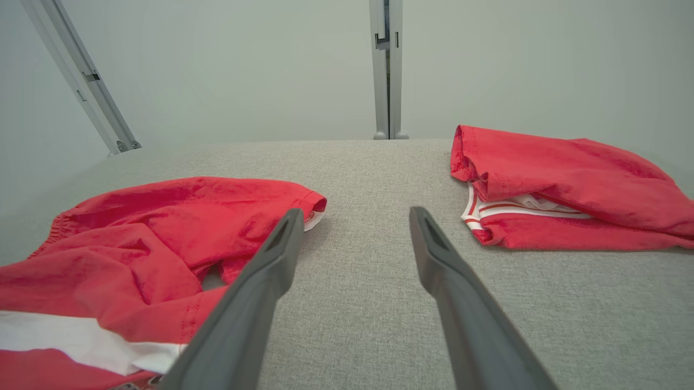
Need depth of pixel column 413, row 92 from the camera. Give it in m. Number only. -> 0.738
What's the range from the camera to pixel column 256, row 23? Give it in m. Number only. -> 0.721
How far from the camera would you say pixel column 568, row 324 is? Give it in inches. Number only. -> 7.3
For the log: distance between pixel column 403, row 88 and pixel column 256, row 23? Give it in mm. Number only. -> 436
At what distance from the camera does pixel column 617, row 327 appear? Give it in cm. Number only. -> 17.8
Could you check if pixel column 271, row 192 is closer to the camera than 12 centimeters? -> no
